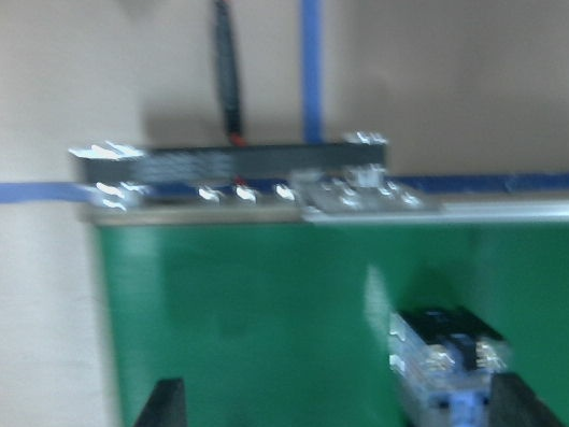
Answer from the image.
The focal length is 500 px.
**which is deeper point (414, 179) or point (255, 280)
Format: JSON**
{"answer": "point (414, 179)"}

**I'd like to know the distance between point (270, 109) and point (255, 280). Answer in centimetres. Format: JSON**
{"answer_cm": 9.2}

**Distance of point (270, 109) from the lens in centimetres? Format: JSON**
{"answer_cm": 25.2}

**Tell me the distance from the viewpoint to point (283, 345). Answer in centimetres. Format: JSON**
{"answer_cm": 21.5}

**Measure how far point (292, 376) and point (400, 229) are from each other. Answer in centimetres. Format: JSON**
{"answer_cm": 8.0}

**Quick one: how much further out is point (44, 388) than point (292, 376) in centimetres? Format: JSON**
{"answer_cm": 5.9}

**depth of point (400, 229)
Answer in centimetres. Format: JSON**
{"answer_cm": 21.0}

